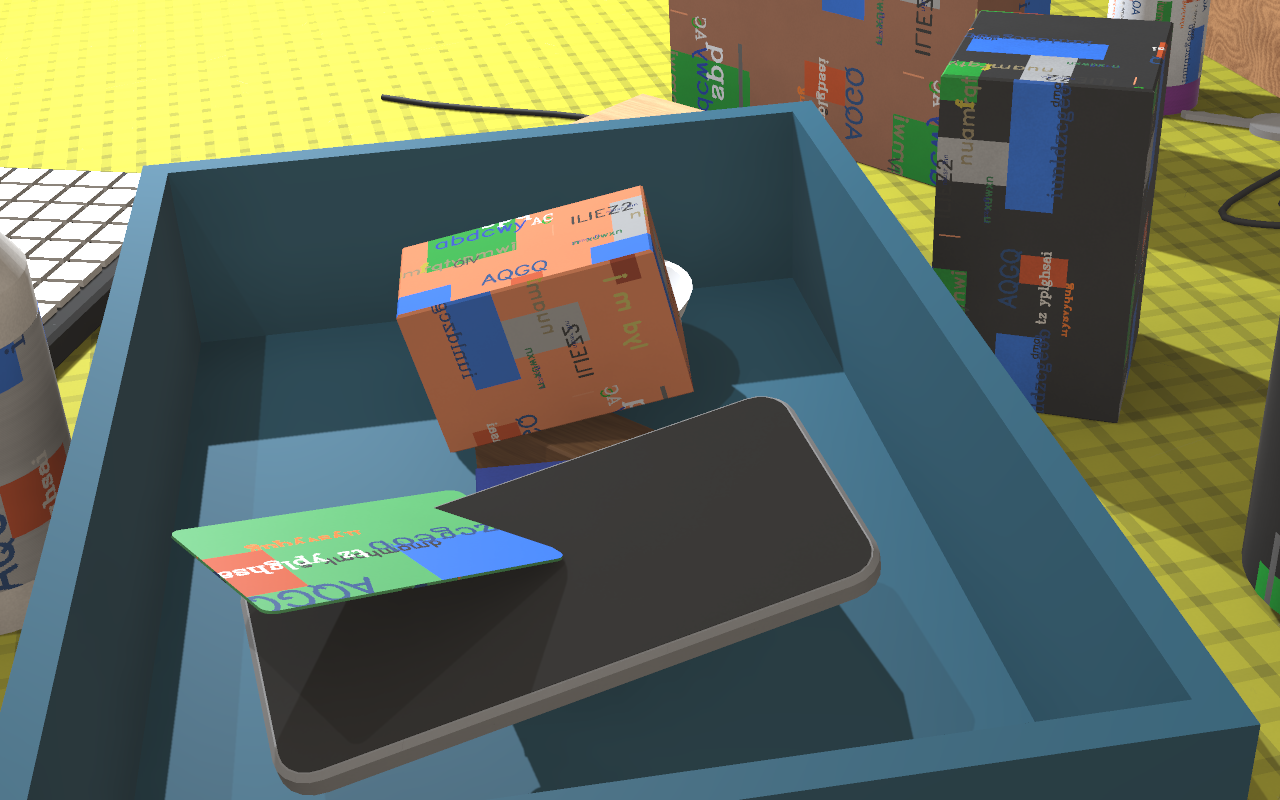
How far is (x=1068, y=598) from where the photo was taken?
0.42 metres

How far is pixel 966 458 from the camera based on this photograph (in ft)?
1.61

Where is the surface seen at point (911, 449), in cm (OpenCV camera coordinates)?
(8.8, 1.6, 55.0)

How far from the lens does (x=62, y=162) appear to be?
0.86m

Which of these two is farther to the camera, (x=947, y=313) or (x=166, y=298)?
(x=166, y=298)

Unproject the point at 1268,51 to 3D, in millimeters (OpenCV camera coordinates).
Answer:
(486, -270, 1316)

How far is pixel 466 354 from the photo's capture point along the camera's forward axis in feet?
1.71

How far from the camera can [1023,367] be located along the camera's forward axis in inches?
23.48

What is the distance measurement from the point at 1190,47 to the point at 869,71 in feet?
0.56

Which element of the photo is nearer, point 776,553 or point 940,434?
point 776,553

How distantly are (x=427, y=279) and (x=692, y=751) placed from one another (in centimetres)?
16.9

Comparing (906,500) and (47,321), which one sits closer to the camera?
(906,500)

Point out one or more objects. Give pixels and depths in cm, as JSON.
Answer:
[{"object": "box", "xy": [1052, 196], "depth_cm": 56.2}, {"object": "card", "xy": [355, 551], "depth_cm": 43.0}]

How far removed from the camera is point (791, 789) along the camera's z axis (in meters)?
0.34

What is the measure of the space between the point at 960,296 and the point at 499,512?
209mm

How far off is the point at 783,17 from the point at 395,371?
28.8 centimetres

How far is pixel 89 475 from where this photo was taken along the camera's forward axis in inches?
17.80

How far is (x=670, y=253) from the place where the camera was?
0.69 metres
